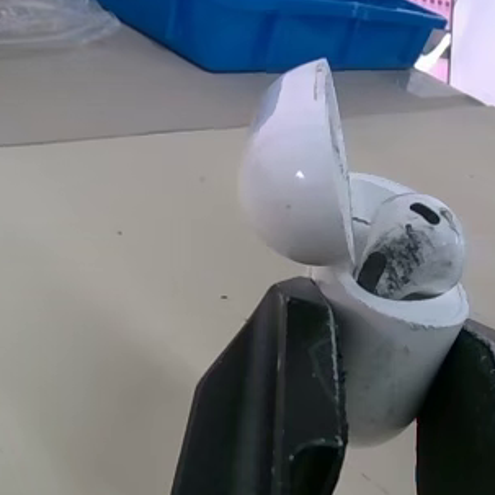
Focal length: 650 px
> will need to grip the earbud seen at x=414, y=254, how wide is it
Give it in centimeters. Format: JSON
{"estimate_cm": 1.2}
